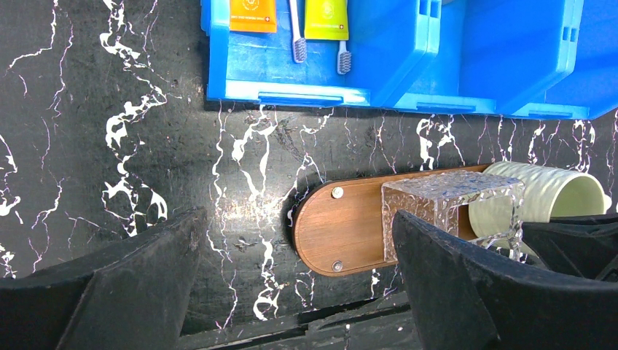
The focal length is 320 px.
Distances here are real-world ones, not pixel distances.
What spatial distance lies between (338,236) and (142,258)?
24.9 centimetres

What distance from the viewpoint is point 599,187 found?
0.309 meters

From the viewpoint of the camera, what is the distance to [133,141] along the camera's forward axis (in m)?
0.276

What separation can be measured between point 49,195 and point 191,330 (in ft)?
0.591

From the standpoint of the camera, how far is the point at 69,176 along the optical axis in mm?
263

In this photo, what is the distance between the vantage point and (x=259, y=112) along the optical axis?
30.8 cm

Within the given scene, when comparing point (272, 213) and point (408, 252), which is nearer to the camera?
point (408, 252)

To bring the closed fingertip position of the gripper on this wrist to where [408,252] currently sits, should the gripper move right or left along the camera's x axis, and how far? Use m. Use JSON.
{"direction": "right", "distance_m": 0.045}

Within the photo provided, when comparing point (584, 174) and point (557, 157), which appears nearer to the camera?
point (584, 174)

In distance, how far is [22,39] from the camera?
0.241 metres

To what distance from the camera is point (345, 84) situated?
1.059 feet

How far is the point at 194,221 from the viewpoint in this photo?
13.4cm

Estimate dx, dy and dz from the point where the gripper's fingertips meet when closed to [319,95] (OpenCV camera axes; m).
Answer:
(0.016, -0.088, 0.118)

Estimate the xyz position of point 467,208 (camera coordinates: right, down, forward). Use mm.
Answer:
(197, 36, 375)

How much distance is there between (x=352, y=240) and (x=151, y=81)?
244mm

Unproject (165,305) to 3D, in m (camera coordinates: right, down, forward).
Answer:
(-0.047, 0.044, 0.107)

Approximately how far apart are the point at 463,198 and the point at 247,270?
217 millimetres

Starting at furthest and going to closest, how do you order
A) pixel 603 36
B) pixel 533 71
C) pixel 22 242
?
pixel 603 36
pixel 533 71
pixel 22 242

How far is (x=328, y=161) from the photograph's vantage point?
1.110 ft

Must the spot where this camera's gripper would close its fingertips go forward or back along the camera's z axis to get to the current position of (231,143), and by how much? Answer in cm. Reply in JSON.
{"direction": "forward", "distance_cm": 15.4}

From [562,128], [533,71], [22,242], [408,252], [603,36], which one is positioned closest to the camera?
[408,252]

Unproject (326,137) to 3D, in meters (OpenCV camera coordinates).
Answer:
(0.025, -0.043, 0.334)

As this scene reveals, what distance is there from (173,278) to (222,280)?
8.67 inches

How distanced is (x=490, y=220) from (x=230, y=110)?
29.8cm

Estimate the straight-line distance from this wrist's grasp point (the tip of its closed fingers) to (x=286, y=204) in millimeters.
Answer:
182

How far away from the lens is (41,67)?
24.7cm

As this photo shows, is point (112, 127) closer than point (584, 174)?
Yes
